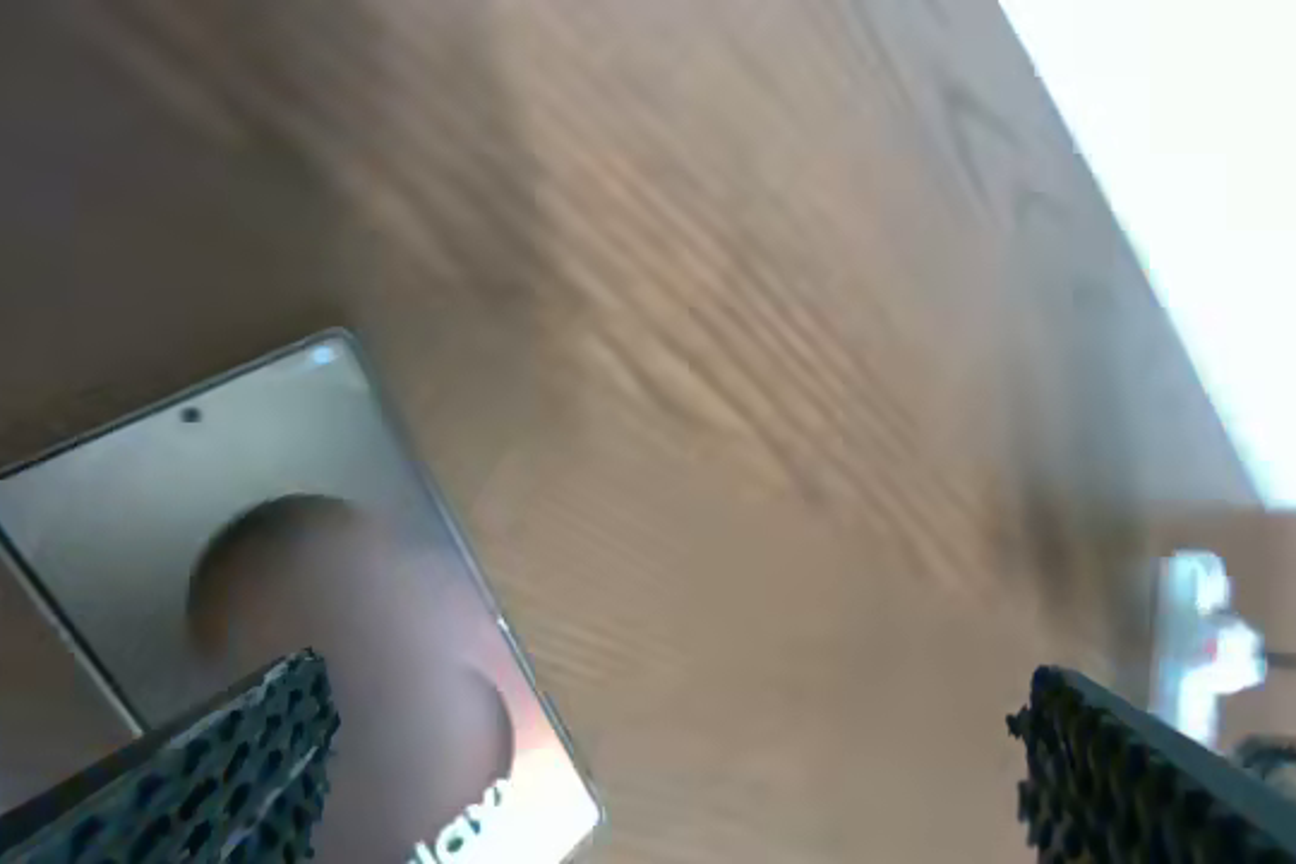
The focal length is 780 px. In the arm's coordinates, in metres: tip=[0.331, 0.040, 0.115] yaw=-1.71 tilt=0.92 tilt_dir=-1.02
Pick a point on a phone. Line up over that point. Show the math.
Phone: pixel (226, 536)
Spot straight below the gripper: (316, 602)
Gap right in the picture ≈ -0.019 m
Gap up in the picture ≈ 0.015 m
Picture right, in the arm's axes = (cos(yaw), sin(yaw)) = (cos(-1.71), sin(-1.71)) = (-0.139, -0.990)
Picture up, in the arm's axes = (-sin(yaw), cos(yaw)) = (0.990, -0.139)
Move = gap right × picture right + gap up × picture up = -0.019 × (-0.139, -0.990) + 0.015 × (0.990, -0.139) = (0.017, 0.017) m
New position = tip + move = (0.331, 0.040) + (0.017, 0.017) = (0.348, 0.057) m
Length of the move = √(0.017² + 0.017²) = 0.024 m
Lined up before the move (within 0.02 m)? 0.024 ≥ 0.02, so no
